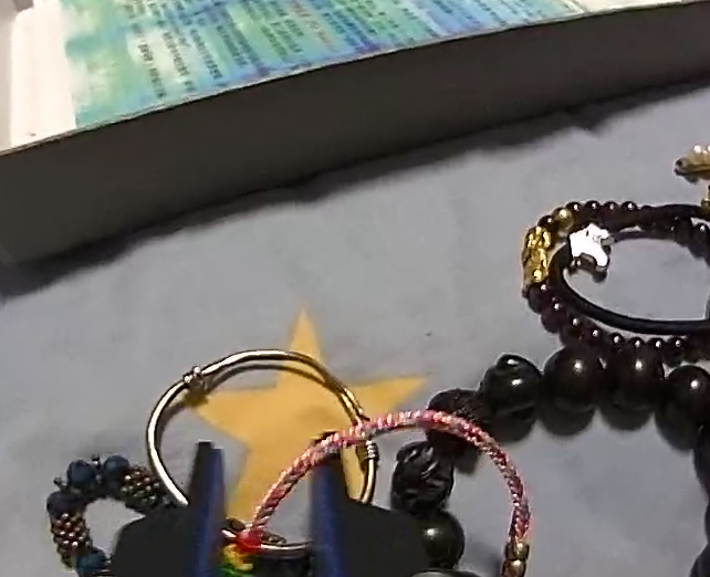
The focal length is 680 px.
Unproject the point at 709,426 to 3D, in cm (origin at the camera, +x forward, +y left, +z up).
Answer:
(14.3, -8.5, -3.2)

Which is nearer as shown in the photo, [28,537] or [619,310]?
[28,537]

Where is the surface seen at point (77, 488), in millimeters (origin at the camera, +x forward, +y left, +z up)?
(128, 57, -42)

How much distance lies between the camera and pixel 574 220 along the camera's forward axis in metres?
0.17

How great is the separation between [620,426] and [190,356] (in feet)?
0.34

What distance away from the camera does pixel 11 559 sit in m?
0.12

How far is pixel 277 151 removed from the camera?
0.567 ft

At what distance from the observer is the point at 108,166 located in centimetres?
15.5

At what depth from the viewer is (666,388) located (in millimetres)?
147

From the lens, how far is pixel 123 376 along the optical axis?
0.15 m

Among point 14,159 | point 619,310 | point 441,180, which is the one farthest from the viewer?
point 441,180

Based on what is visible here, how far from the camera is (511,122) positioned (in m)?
0.20

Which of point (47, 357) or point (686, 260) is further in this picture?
point (686, 260)

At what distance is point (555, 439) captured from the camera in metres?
0.15

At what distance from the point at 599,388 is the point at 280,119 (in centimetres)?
10.0

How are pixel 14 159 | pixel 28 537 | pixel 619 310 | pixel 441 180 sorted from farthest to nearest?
pixel 441 180 → pixel 619 310 → pixel 14 159 → pixel 28 537

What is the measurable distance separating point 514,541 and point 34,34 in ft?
0.86

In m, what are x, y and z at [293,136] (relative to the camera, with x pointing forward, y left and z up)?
(0.172, 0.015, 0.039)

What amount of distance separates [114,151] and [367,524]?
10.6cm

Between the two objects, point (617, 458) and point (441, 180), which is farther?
point (441, 180)

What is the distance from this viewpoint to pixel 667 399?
146mm

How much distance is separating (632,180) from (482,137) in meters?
0.05

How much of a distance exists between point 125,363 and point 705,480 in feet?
0.46
